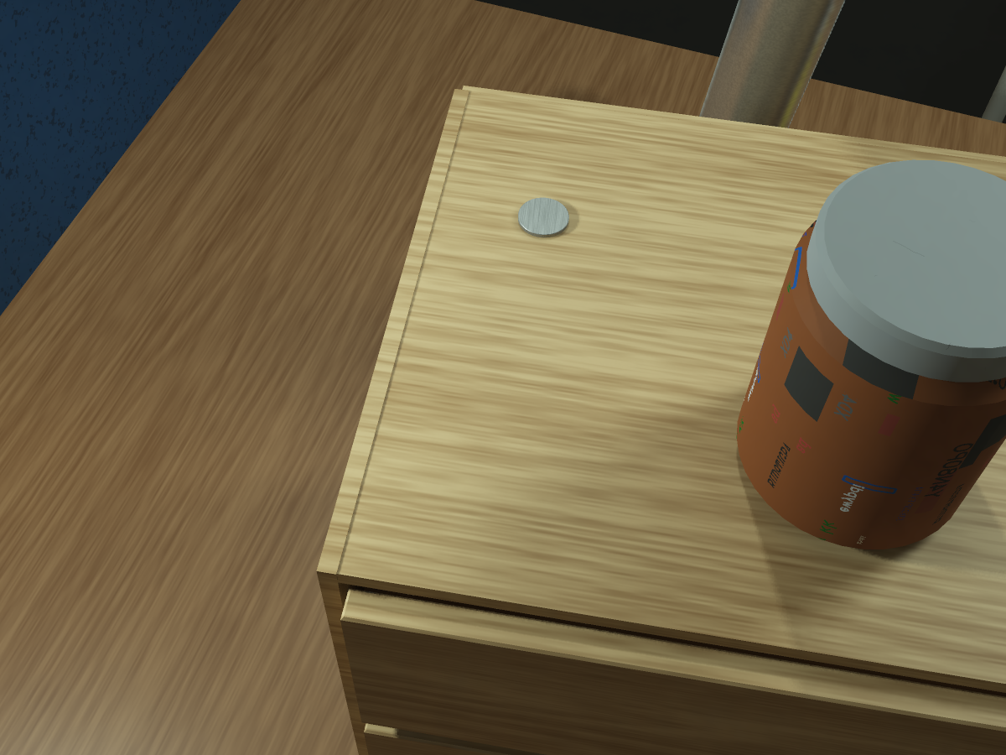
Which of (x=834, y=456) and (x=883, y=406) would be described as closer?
(x=883, y=406)

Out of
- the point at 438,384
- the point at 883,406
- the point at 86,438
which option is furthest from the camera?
the point at 86,438

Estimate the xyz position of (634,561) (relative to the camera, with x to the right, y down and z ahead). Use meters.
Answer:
(0.045, 0.063, 0.400)

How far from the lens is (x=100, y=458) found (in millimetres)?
817

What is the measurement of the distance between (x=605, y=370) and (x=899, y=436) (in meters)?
0.131

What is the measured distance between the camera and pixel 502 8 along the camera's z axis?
112.2cm

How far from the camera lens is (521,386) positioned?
17.39 inches

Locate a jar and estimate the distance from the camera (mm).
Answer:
(884, 358), 327 mm

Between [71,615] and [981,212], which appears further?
[71,615]

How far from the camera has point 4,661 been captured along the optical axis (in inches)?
28.73

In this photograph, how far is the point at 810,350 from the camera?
0.345m

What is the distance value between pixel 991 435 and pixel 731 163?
0.676 feet

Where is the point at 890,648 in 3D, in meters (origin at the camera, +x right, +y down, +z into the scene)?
(0.127, 0.089, 0.384)

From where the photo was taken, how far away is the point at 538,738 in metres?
0.457

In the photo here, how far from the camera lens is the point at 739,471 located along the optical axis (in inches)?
16.62

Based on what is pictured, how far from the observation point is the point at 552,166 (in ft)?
1.677

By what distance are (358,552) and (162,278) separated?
576 mm

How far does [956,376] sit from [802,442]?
0.061m
